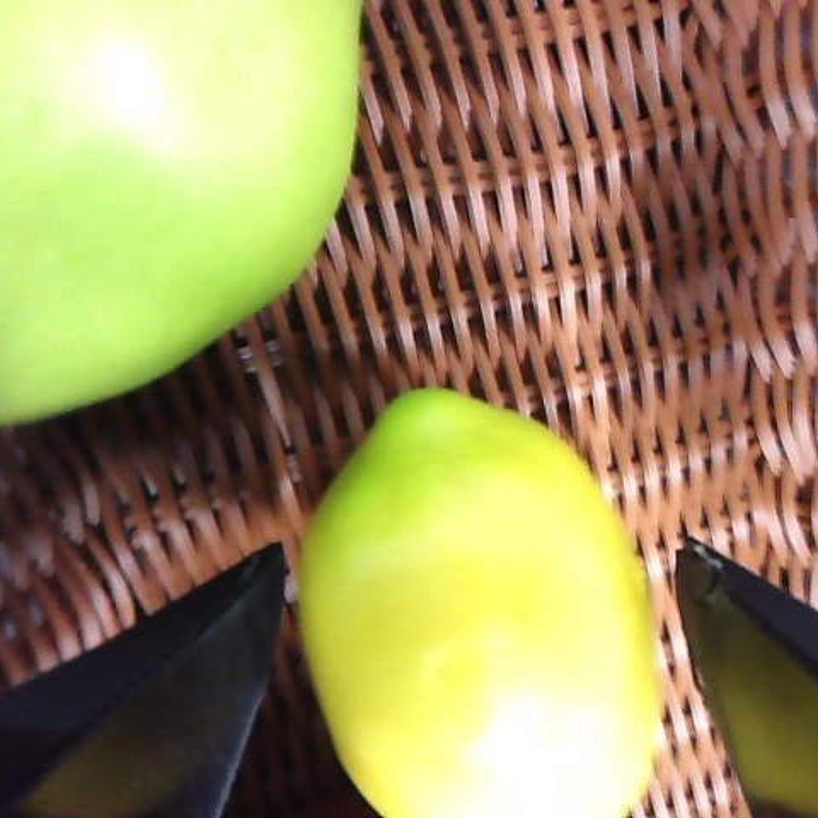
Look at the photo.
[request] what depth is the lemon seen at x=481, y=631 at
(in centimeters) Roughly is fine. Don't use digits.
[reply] Eleven centimetres.
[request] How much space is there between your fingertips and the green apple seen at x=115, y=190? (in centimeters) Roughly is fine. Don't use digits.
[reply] Eight centimetres.
